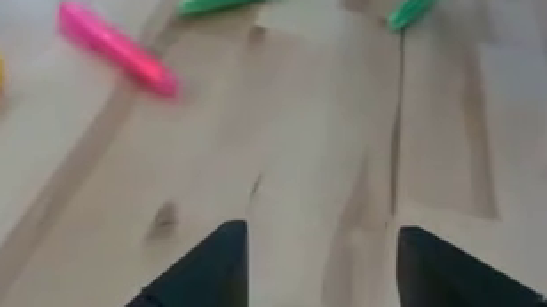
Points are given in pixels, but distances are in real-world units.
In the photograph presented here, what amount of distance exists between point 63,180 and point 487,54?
0.246 m

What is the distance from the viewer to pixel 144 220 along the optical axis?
205mm

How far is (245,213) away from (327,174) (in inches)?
1.65

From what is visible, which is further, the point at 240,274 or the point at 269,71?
the point at 269,71

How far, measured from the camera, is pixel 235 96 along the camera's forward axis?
0.880 ft

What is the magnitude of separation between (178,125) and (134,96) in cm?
2.7

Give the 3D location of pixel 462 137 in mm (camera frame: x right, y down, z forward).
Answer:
(89, -8, 270)

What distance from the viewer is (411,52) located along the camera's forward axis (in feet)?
1.056

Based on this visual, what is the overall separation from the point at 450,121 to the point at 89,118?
0.167m

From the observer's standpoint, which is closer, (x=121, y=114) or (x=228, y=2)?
(x=121, y=114)

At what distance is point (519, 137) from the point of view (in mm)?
276

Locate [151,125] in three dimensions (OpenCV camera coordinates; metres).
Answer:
(-0.052, -0.012, 0.244)

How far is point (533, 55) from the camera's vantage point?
1.117 feet

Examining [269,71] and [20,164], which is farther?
[269,71]

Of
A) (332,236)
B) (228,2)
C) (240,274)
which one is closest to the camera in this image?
(240,274)

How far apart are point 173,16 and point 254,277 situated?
0.173 meters

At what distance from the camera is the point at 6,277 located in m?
0.180

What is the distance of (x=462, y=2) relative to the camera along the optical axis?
382 millimetres

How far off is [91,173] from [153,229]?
0.037m

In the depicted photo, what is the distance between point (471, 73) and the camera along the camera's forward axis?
1.032ft

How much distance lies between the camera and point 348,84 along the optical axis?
290 millimetres

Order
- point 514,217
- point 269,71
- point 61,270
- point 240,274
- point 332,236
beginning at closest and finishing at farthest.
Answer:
point 240,274, point 61,270, point 332,236, point 514,217, point 269,71

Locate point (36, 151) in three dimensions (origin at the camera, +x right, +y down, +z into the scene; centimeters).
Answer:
(-9.2, -0.1, 22.3)
